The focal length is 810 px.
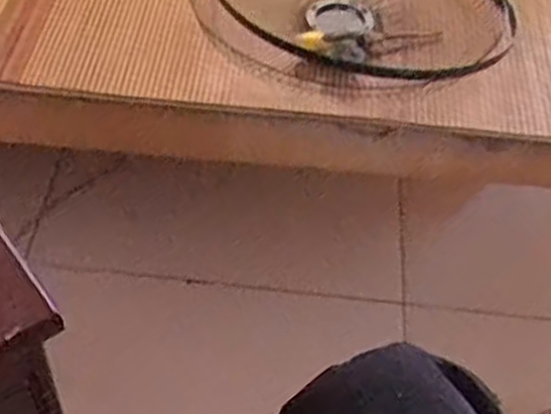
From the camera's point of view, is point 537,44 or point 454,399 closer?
point 454,399

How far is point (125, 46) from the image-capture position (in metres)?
0.996

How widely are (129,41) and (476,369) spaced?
0.789 meters

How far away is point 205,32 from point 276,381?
2.178 ft

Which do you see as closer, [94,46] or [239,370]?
[94,46]

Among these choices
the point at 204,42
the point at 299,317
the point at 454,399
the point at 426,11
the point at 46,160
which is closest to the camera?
the point at 454,399

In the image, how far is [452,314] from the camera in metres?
1.325

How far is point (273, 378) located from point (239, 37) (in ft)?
2.189

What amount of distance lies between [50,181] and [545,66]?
27.48 inches

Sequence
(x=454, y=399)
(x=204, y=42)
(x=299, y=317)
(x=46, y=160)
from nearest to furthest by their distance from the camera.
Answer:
(x=454, y=399), (x=204, y=42), (x=46, y=160), (x=299, y=317)

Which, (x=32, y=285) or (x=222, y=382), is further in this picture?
(x=222, y=382)

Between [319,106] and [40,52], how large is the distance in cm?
35.9

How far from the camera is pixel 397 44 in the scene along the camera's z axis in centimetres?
102.5

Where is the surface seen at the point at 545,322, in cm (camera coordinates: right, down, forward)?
(41.0, 17.7, 126.2)

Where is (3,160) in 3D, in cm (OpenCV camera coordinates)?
(-38.8, -6.6, 112.6)

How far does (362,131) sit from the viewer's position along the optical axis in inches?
37.88

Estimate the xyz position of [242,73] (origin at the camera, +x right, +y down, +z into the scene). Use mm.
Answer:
(-39, -157, 942)

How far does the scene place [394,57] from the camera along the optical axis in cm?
102.0

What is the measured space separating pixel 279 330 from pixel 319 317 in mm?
83

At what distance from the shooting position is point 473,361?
53.65 inches

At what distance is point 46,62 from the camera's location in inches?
38.89

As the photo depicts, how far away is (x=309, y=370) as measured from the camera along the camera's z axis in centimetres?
134.8

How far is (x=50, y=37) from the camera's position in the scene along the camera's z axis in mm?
1006
